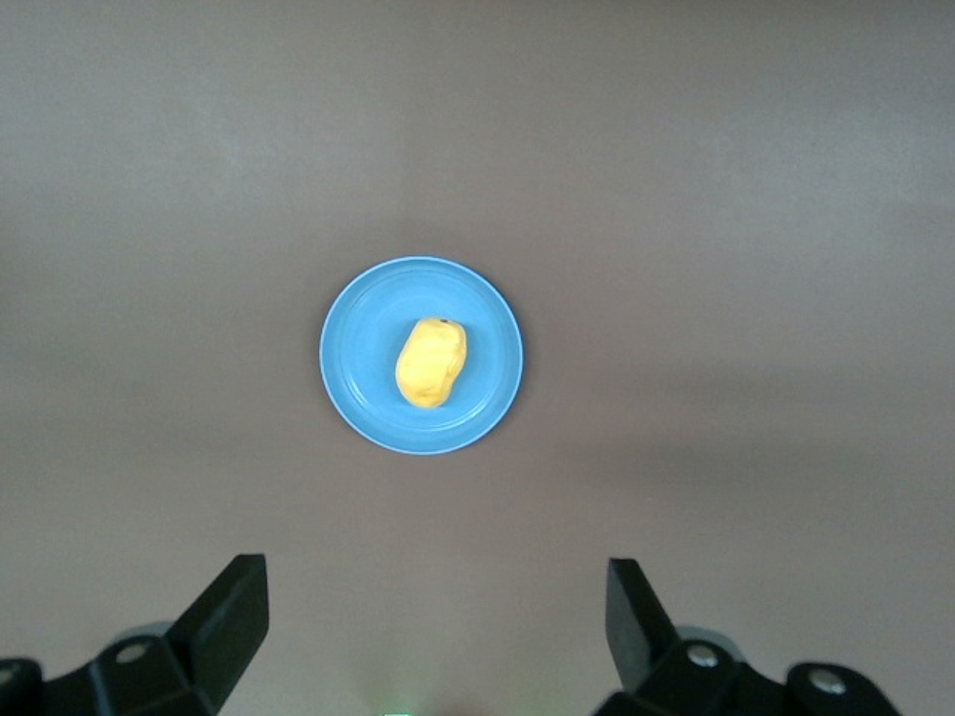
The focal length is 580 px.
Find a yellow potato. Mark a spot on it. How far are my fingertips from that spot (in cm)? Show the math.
Where the fingertips would meet: at (443, 570), depth ~ 16.4 cm
Yellow potato: at (433, 357), depth ~ 54.0 cm
Ahead = object depth - fingertip depth = 54.0 - 16.4 = 37.6 cm
Right of the fingertips ~ -3.4 cm
Down from the fingertips ~ -6.3 cm
Straight-line distance = sqrt(ahead**2 + right**2 + down**2) = sqrt(37.6**2 + (-3.4)**2 + (-6.3)**2) = 38.3 cm
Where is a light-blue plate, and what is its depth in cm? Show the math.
Location: (373, 316)
Edges: (320, 355), (523, 355)
Apparent span = 523 - 320 = 203 px
Physical span ~ 20.0 cm
Depth = focal length * physical span / apparent span = 580 * 20.0 / 203 = 57.1 cm
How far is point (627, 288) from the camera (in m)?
0.570
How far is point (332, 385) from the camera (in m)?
0.577
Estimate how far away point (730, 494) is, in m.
0.610
